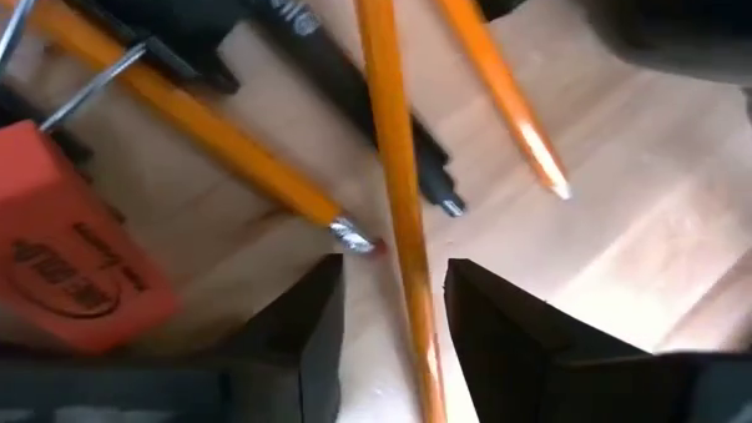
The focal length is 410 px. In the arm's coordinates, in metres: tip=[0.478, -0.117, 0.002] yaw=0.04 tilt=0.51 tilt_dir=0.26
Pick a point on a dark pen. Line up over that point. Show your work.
Dark pen: at (366, 111)
Where the gripper would land: (400, 267)
Offset right in the picture ≈ -0.011 m
Offset up in the picture ≈ 0.041 m
Picture right, in the arm's axes = (cos(yaw), sin(yaw)) = (cos(0.04), sin(0.04)) = (0.999, 0.040)
Picture up, in the arm's axes = (-sin(yaw), cos(yaw)) = (-0.040, 0.999)
Move = offset right * picture right + offset up * picture up = -0.011 * (0.999, 0.040) + 0.041 * (-0.040, 0.999) = (-0.013, 0.041) m
Target = tip + move = (0.478, -0.117) + (-0.013, 0.041) = (0.465, -0.076) m
Distance to move = sqrt((-0.013)^2 + 0.041^2) = 0.043 m
Already lined up (within 0.02 m)? 0.043 >= 0.02, so no
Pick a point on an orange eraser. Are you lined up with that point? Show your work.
Orange eraser: at (60, 267)
Where the gripper would land: (400, 267)
Offset right in the picture ≈ -0.071 m
Offset up in the picture ≈ 0.018 m
Picture right, in the arm's axes = (cos(yaw), sin(yaw)) = (cos(0.04), sin(0.04)) = (0.999, 0.040)
Picture up, in the arm's axes = (-sin(yaw), cos(yaw)) = (-0.040, 0.999)
Move = offset right * picture right + offset up * picture up = -0.071 * (0.999, 0.040) + 0.018 * (-0.040, 0.999) = (-0.072, 0.015) m
Target = tip + move = (0.478, -0.117) + (-0.072, 0.015) = (0.406, -0.102) m
Distance to move = sqrt((-0.072)^2 + 0.015^2) = 0.074 m
Lined up (within 0.02 m)? 0.074 >= 0.02, so no
